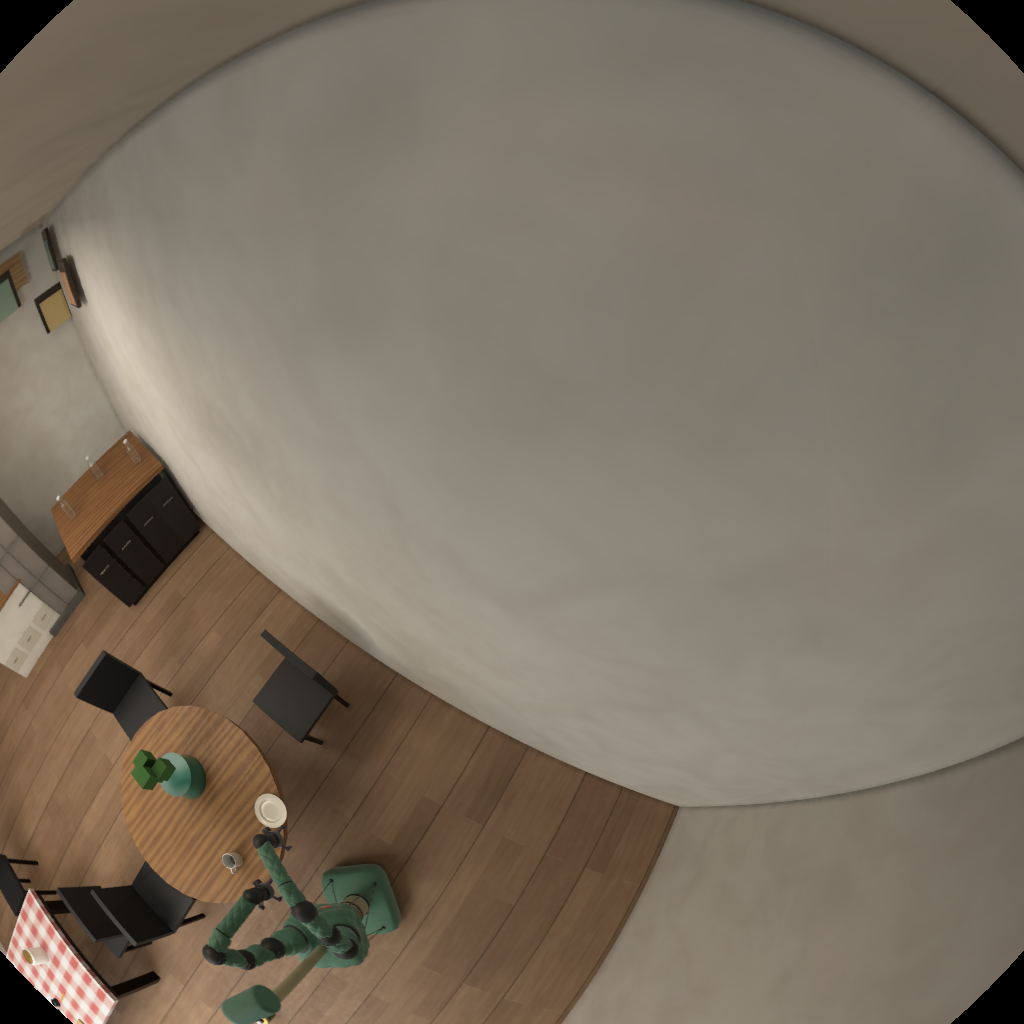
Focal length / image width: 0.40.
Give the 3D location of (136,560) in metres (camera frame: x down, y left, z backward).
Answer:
(0.437, 3.386, -2.538)

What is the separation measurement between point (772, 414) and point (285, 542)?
6.849 feet

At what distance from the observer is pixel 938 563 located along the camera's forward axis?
370mm

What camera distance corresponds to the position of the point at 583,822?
2.28 m

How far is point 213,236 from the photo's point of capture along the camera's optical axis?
59.5 centimetres

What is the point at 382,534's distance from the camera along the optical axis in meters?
1.15

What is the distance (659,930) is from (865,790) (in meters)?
1.61

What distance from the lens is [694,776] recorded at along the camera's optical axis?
157.5 cm

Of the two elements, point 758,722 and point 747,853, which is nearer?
point 758,722

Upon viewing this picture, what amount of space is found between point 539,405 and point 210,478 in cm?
227.0

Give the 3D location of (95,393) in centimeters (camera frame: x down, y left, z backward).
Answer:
(-131.5, 462.0, -265.8)

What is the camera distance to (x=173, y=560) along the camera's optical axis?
9.901ft

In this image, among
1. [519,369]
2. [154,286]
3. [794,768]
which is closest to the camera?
[519,369]

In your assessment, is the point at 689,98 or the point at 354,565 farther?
the point at 354,565

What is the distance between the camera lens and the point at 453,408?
2.172ft

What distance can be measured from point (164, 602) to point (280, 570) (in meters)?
1.73

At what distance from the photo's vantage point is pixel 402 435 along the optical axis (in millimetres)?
779

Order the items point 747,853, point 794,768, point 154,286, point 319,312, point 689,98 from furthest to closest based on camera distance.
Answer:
point 747,853, point 794,768, point 154,286, point 319,312, point 689,98

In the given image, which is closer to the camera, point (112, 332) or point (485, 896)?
point (112, 332)

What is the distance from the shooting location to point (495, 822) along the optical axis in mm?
2237

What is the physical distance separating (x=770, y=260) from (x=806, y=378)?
0.457 ft

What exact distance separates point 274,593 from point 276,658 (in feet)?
1.96

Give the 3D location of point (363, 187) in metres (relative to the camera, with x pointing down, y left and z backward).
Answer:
(-0.462, 0.211, -0.421)
